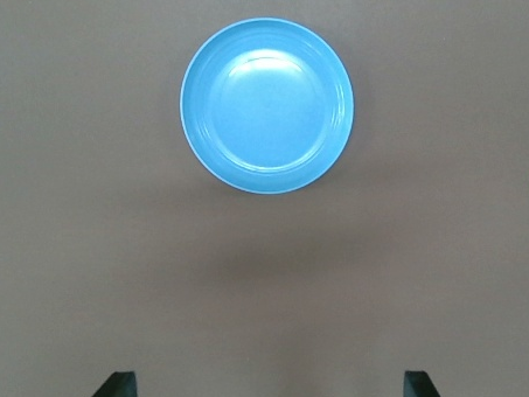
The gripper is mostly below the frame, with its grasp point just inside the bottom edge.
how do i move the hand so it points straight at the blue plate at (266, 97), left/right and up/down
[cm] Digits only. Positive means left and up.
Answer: 2.9, 16.2
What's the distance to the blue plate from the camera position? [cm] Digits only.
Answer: 52.9
